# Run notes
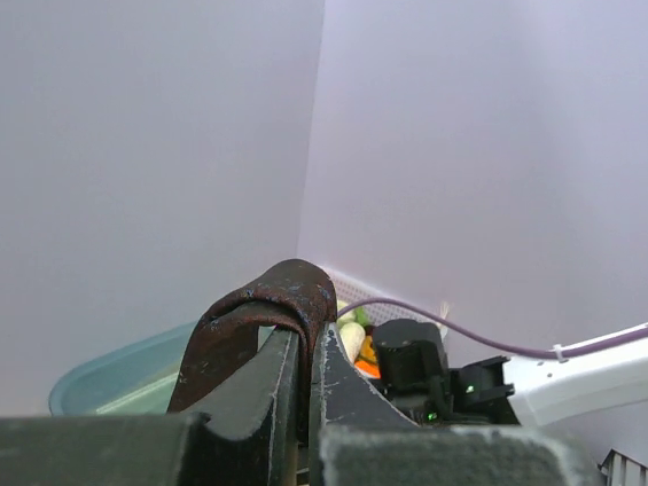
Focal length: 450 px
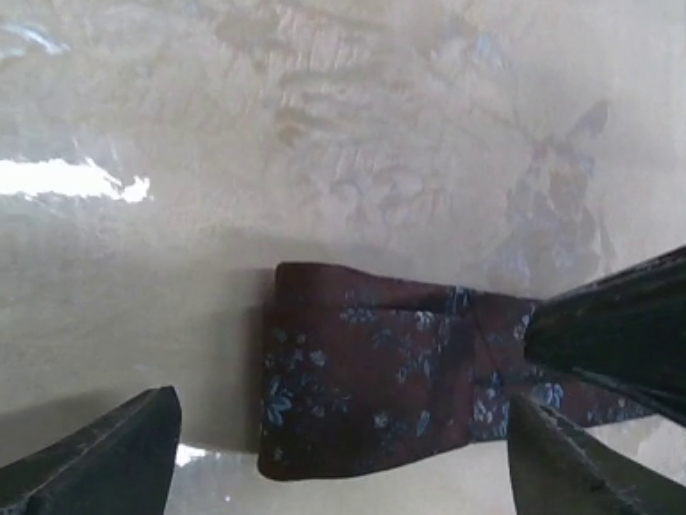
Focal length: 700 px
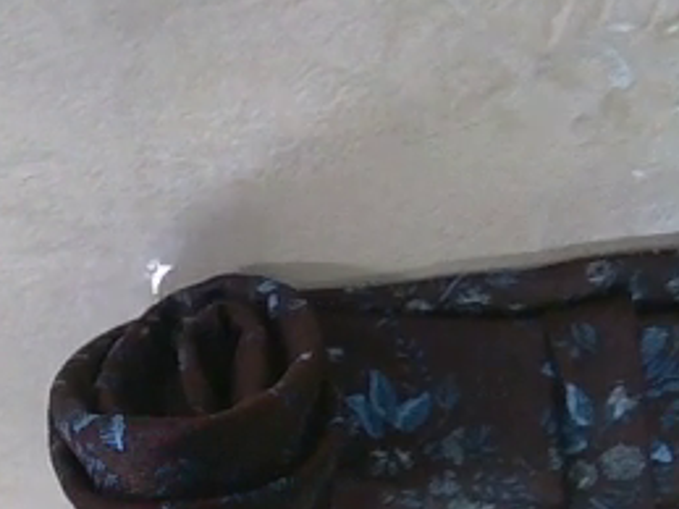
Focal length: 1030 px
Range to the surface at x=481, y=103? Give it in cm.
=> 17.1 centimeters
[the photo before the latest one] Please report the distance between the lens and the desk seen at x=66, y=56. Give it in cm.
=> 15.9 centimeters
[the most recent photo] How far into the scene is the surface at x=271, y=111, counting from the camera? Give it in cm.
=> 17.7 centimeters
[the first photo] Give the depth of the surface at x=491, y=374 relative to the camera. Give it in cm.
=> 45.2 centimeters
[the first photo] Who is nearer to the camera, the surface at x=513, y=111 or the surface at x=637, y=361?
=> the surface at x=637, y=361
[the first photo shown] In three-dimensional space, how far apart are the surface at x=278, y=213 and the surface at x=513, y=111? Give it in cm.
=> 49.4 centimeters
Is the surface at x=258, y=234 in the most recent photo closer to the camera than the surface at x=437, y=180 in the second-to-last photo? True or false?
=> true
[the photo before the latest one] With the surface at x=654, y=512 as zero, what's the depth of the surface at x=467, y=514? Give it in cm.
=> 16.9 centimeters
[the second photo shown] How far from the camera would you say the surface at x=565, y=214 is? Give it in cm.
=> 29.3 centimeters
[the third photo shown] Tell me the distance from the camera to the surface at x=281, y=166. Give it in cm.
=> 17.9 centimeters
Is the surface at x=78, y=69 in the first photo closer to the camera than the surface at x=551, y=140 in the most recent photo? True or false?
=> false
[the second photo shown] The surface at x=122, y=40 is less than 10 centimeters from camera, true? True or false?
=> false
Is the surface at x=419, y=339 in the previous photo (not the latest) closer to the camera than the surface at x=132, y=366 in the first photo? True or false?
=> true
